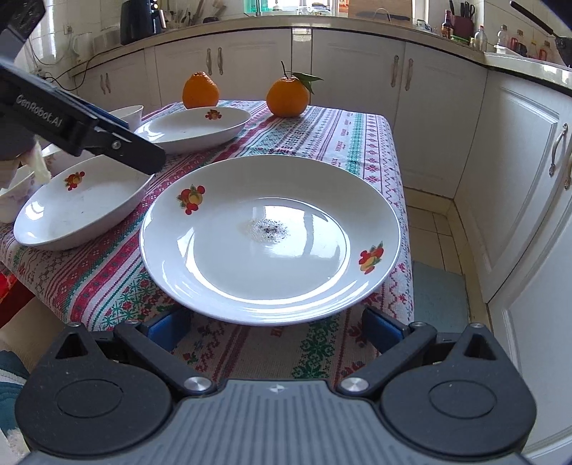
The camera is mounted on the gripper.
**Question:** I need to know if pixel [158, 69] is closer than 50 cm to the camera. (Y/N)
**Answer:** N

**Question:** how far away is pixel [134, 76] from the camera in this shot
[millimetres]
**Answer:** 1148 mm

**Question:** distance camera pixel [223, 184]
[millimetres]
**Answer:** 236 mm

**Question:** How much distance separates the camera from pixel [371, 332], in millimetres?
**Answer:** 119 mm

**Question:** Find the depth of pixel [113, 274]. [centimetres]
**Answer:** 17.7 cm

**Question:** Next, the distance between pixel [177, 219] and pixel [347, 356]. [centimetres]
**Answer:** 15.7 cm

